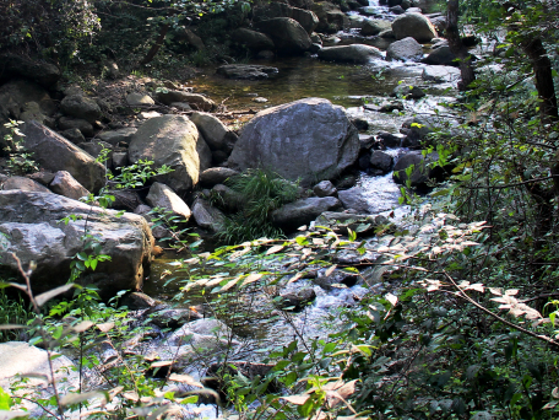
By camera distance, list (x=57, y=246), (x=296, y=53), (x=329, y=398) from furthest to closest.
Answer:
(x=296, y=53)
(x=57, y=246)
(x=329, y=398)

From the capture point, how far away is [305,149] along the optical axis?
836cm

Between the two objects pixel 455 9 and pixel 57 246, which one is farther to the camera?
pixel 455 9

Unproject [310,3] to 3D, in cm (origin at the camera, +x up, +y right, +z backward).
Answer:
(484, 72, -1596)

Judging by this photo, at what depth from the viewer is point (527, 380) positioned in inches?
69.8

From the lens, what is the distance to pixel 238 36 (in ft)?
45.2

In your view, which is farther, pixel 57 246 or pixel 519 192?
pixel 57 246

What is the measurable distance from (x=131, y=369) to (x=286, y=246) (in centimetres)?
70

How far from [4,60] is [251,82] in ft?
16.5

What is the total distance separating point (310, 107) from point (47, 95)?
3512mm

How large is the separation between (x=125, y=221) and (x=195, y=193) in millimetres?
2074

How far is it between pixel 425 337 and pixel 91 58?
901 cm

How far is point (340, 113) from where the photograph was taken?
870 cm

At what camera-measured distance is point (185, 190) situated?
787cm

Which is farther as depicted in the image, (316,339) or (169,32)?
(169,32)

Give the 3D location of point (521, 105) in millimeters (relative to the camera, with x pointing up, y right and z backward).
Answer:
(550, 1200, -3742)

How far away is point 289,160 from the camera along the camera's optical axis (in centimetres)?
831

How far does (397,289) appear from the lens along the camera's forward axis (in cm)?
233

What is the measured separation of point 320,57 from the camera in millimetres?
13854

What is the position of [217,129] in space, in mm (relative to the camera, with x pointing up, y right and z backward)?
(1063, -823, -8973)

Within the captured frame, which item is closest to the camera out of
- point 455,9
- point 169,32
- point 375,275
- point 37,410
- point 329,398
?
point 329,398

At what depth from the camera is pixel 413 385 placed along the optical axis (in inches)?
78.5

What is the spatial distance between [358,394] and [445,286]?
39 cm
